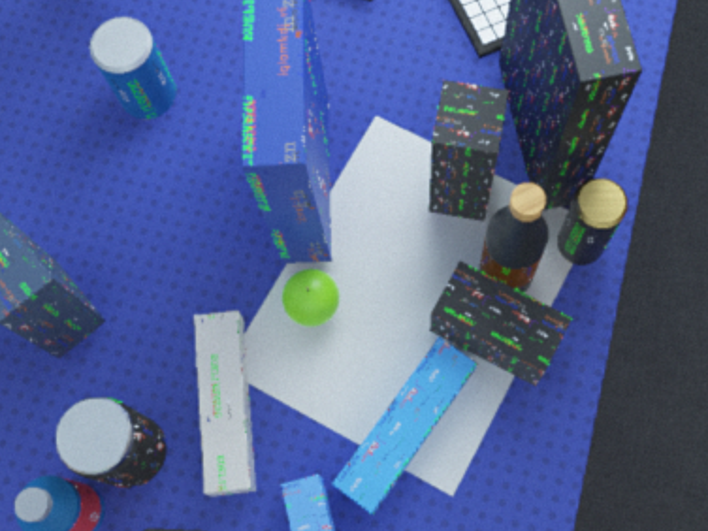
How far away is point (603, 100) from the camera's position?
85.8 centimetres

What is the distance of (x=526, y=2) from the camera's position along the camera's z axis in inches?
37.70

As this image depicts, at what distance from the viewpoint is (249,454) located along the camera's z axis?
1025 mm

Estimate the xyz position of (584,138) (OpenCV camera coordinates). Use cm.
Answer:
(21.7, -12.0, 93.2)

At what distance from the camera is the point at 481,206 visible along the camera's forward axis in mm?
1068

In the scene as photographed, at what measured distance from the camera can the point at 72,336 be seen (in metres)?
1.072

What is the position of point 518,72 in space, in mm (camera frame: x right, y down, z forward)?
(176, -206, 1059)

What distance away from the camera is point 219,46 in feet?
3.925

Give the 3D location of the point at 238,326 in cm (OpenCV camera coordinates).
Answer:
(-12.1, 6.4, 105.6)

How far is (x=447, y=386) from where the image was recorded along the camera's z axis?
102.4cm

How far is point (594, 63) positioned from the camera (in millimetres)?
818

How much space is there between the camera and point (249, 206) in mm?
1134
